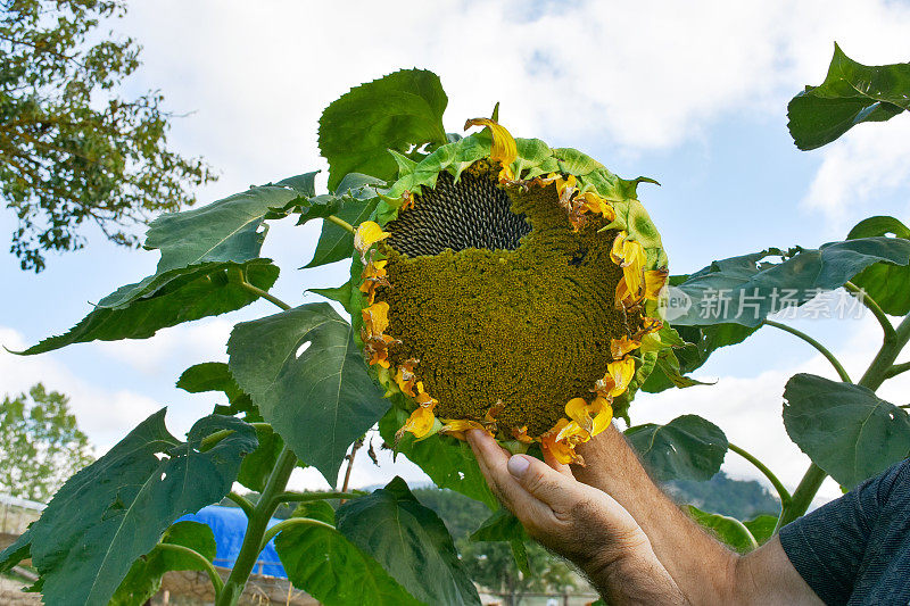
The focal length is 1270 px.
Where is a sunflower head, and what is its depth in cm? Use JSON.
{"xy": [512, 292], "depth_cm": 96.4}
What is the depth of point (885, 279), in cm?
148.7
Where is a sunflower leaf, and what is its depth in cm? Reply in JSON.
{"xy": [166, 303], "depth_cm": 125.7}
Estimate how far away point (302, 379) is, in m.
1.111
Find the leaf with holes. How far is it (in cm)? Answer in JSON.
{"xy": [131, 505], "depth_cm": 112.8}
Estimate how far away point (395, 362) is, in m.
0.967
